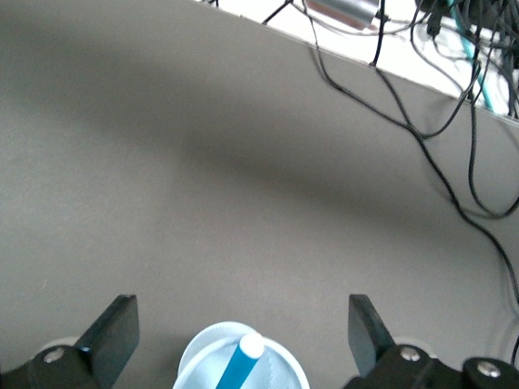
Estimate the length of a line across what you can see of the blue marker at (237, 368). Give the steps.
Physical span ≈ 1.4 cm
Endpoints: (228, 364), (248, 374)
Span in pixels = √((248 - 228)² + (374 - 364)²) = 22 px
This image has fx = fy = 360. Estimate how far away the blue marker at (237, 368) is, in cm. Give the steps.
Distance from the camera = focal length × physical span / span in pixels = 360 × 1.4 / 22 = 22.9 cm
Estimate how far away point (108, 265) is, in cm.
31.7
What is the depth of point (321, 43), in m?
0.452
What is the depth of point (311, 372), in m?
0.322
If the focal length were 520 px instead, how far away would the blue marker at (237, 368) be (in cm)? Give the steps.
Distance from the camera = focal length × physical span / span in pixels = 520 × 1.4 / 22 = 33.1 cm
